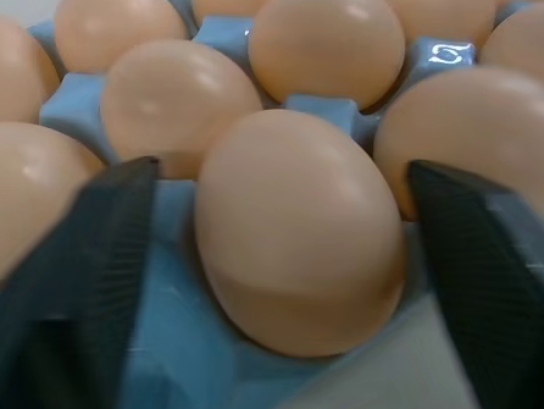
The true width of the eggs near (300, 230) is 38 millimetres.
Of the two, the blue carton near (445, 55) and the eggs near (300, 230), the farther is the blue carton.
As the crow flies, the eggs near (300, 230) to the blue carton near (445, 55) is 79 millimetres.
